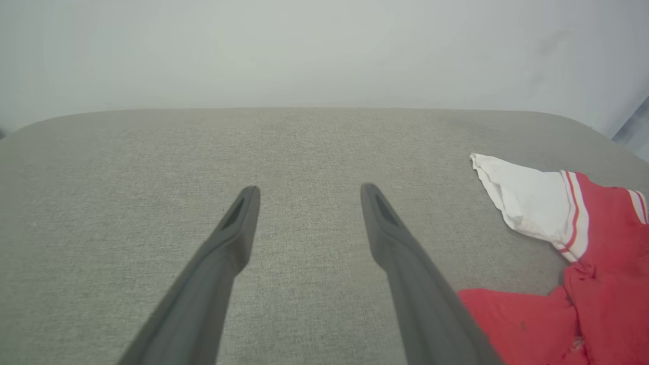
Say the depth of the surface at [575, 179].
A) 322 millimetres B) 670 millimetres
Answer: A) 322 millimetres
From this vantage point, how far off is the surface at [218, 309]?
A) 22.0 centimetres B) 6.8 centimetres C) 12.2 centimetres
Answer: B) 6.8 centimetres
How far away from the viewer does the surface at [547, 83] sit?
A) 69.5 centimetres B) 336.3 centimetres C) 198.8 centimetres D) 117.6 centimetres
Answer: A) 69.5 centimetres
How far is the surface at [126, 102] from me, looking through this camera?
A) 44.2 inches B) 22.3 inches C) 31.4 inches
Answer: B) 22.3 inches
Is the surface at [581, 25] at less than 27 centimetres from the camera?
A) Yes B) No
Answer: B) No
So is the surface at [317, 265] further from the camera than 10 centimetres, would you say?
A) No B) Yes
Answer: B) Yes
